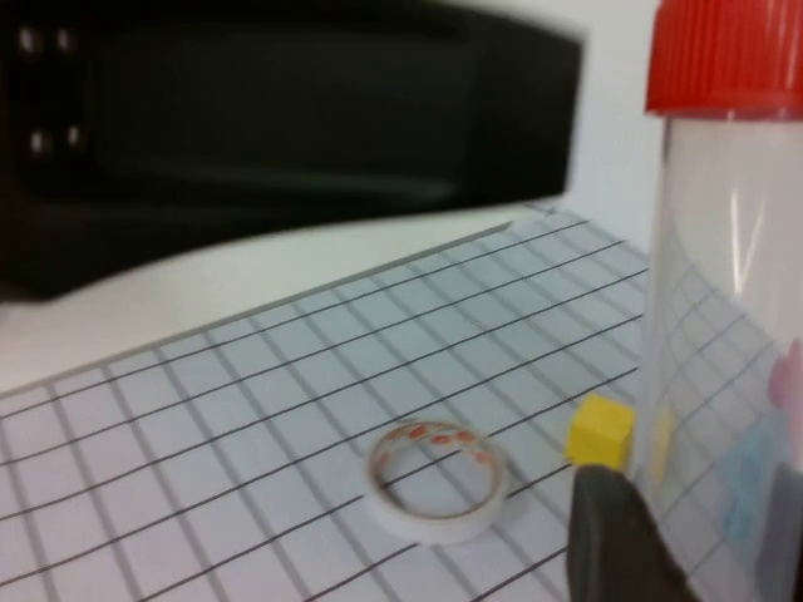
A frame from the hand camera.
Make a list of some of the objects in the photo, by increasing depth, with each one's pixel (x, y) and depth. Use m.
1. white tape roll: [399, 522], 0.448 m
2. yellow cube: [601, 430], 0.481 m

